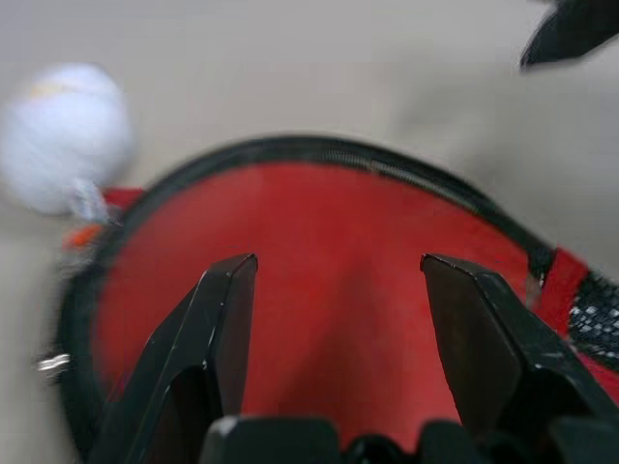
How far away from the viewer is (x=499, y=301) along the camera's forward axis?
71 mm

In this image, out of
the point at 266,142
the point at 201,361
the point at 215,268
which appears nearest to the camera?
the point at 201,361

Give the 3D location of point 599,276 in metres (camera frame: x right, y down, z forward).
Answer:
(0.122, 0.017, 0.159)

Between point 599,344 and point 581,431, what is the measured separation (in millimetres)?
107

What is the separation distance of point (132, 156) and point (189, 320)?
0.165m

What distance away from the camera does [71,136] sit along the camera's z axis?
169mm

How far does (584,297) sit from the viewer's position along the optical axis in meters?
0.154

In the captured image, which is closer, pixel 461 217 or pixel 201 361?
pixel 201 361

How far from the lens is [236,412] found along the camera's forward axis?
71 mm

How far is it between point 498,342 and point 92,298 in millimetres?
129

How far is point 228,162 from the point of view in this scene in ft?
0.618

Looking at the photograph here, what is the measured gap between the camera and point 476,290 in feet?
0.243

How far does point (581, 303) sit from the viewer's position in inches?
6.00

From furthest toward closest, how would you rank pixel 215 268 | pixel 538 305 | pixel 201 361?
pixel 538 305, pixel 215 268, pixel 201 361

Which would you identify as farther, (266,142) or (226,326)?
(266,142)

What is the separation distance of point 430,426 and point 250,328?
4.4cm

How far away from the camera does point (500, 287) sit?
7.5 centimetres

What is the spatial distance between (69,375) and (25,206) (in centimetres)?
10.0

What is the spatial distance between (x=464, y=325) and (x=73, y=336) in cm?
11.8

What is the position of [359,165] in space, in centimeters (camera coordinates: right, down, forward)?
(2.5, -3.6, 19.7)

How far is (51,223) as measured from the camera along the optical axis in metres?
0.168

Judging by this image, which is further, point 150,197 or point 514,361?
point 150,197

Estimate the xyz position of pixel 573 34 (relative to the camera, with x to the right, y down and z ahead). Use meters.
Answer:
(0.099, -0.077, 0.142)
